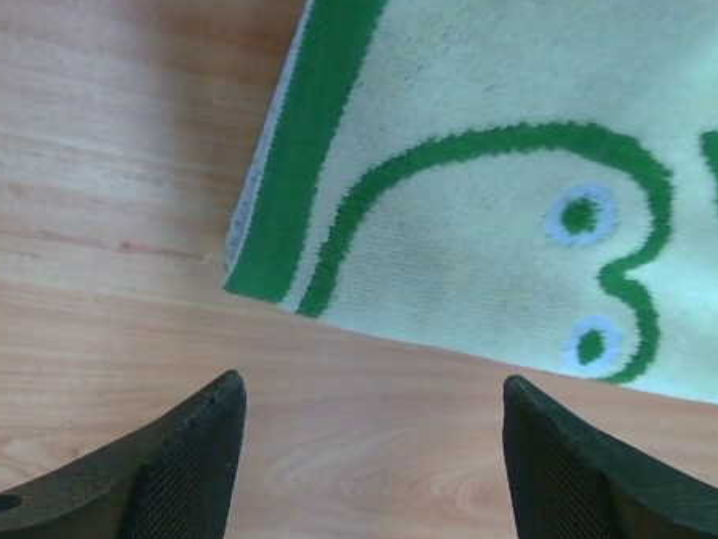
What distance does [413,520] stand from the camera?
0.811 ft

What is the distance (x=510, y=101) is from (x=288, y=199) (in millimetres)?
59

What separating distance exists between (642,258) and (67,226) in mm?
159

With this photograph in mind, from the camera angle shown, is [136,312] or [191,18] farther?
[136,312]

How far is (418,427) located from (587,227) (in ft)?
0.303

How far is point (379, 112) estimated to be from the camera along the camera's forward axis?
14.8 centimetres

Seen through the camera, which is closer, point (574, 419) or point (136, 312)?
point (574, 419)

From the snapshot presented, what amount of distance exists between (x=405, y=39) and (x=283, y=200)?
46 mm

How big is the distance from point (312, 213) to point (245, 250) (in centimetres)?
1.9

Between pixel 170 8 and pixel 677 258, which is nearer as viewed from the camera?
pixel 170 8

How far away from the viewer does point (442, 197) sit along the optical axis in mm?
162

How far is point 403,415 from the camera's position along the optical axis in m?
0.214

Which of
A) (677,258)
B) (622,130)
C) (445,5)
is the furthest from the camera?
(677,258)

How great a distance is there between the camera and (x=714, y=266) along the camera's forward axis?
18.7cm

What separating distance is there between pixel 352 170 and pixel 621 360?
0.110 m

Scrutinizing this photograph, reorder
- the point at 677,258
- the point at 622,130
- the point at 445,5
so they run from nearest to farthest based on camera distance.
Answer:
the point at 445,5, the point at 622,130, the point at 677,258

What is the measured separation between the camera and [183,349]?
0.187m

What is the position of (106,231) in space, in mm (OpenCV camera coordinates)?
(-65, -10, 163)

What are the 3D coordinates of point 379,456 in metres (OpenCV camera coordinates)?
(0.008, 0.068, 0.224)

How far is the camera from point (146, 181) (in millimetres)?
158

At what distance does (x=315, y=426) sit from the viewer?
0.211 meters

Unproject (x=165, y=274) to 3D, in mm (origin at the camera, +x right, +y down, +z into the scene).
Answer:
(-53, 1, 172)

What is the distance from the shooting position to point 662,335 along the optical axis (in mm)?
197
